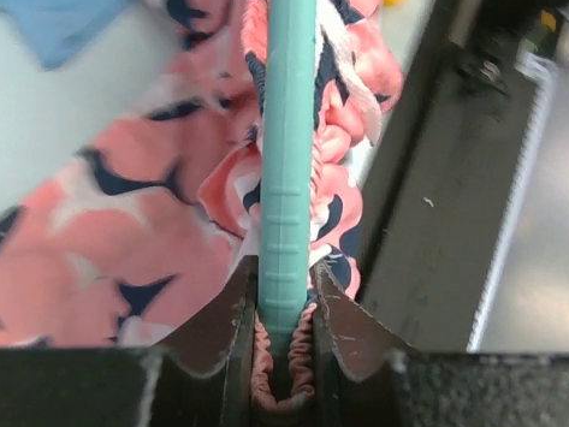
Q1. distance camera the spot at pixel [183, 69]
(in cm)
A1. 43.8

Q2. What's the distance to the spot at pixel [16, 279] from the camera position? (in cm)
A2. 37.5

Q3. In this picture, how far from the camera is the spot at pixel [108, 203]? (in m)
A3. 0.396

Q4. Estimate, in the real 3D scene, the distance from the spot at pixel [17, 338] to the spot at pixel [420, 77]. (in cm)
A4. 45.9

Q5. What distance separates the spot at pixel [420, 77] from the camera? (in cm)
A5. 51.3

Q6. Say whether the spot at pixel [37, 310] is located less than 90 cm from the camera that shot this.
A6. yes

